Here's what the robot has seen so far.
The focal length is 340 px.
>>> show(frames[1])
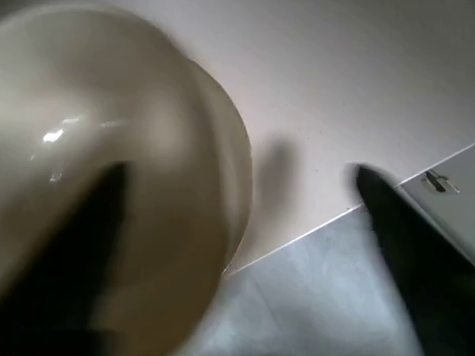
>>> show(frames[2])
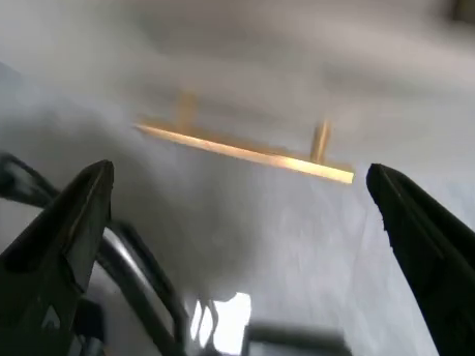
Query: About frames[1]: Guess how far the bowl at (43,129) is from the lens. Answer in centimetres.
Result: 15.1 cm
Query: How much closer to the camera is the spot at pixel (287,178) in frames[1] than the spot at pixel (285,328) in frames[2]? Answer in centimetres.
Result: 47.8 cm
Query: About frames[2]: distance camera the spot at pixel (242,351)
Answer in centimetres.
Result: 65.3 cm
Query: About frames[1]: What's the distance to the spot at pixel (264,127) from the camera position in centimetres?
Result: 17.4 cm
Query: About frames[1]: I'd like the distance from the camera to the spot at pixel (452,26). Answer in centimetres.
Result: 15.8 cm
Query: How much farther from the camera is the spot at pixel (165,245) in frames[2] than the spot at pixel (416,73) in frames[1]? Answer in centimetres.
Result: 48.7 cm
